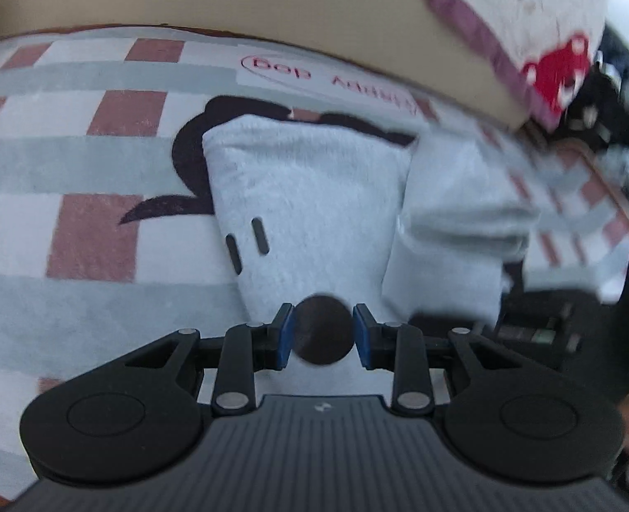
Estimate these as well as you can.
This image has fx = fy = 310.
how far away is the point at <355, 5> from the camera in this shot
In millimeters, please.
319 mm

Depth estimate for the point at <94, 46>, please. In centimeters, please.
25.1 cm

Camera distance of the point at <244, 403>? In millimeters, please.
63 mm

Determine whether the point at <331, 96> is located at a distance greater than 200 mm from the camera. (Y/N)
Y

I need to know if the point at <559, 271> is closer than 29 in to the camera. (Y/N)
Y

